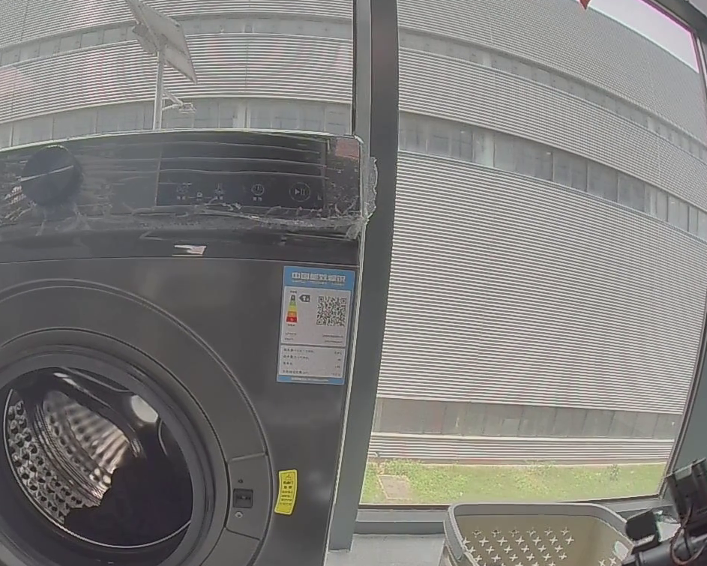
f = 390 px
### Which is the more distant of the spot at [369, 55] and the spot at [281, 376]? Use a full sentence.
Looking at the spot at [369, 55] and the spot at [281, 376], the one further back is the spot at [369, 55].

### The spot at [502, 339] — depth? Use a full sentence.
The range from the camera to the spot at [502, 339] is 44.1 in.

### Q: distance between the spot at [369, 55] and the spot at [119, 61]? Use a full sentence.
The direct distance between the spot at [369, 55] and the spot at [119, 61] works out to 26.1 in.

